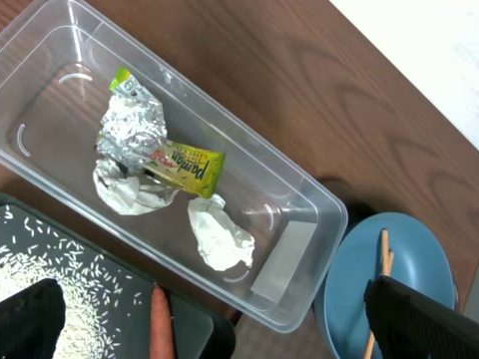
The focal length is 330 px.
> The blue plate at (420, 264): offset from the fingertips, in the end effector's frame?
right: 27.5 centimeters, down: 21.6 centimeters, forward: 26.3 centimeters
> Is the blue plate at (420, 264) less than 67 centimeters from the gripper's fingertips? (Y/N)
Y
